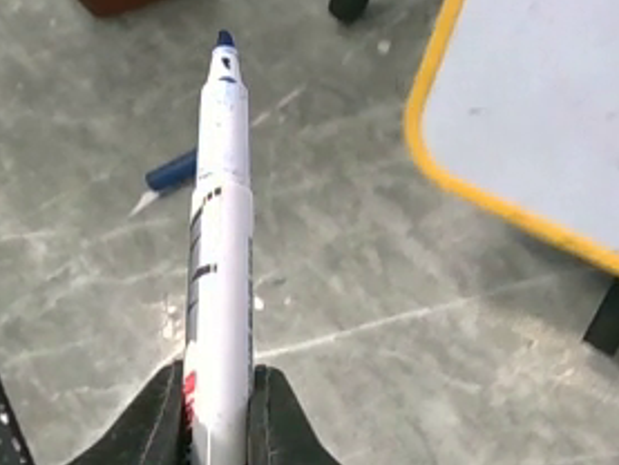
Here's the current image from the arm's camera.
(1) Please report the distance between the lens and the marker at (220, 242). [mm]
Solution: Around 131 millimeters.
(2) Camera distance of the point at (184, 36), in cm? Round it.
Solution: Its depth is about 49 centimeters.
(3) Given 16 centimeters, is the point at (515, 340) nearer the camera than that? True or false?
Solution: false
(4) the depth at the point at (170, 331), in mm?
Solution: Approximately 416 millimeters.
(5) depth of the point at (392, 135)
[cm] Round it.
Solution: 42 centimeters, roughly.
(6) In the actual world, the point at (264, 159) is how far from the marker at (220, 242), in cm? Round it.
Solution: About 31 centimeters, straight-line.
